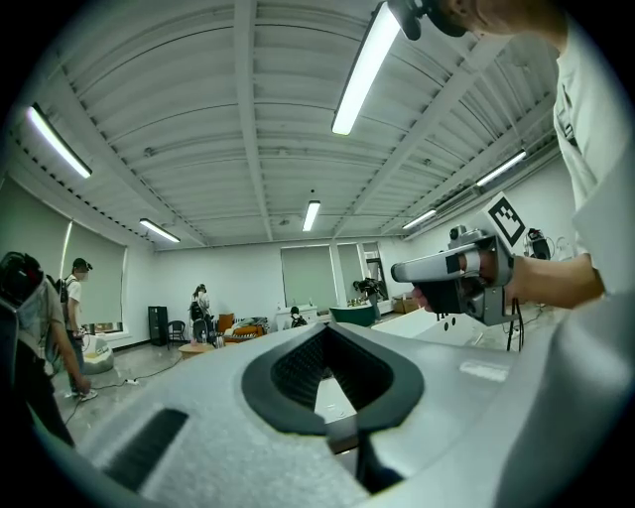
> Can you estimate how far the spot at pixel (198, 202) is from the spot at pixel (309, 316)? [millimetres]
3509 millimetres
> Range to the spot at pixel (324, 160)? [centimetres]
192.5 centimetres
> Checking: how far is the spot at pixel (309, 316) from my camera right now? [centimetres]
365.2 centimetres
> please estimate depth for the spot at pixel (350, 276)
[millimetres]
4762 millimetres
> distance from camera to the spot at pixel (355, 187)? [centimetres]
264.0 centimetres
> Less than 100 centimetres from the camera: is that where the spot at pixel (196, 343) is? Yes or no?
no
